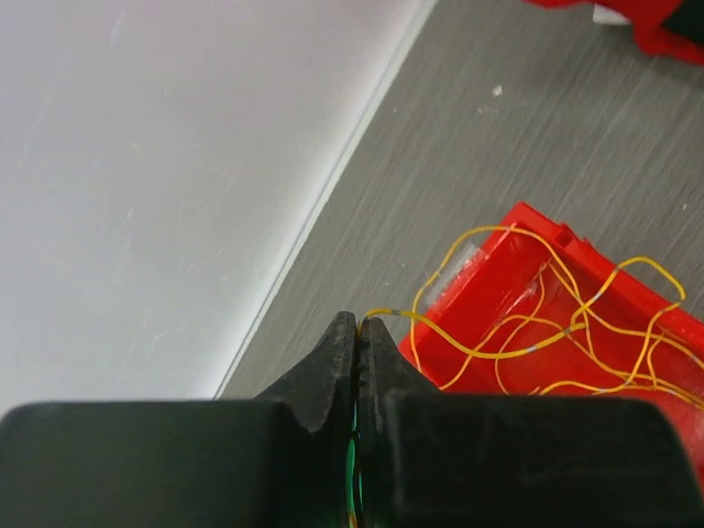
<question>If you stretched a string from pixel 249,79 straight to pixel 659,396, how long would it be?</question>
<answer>roughly 0.360 m</answer>
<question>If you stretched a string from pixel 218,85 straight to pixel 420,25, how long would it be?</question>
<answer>roughly 0.196 m</answer>
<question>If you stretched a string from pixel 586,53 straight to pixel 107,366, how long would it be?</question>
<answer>roughly 0.462 m</answer>
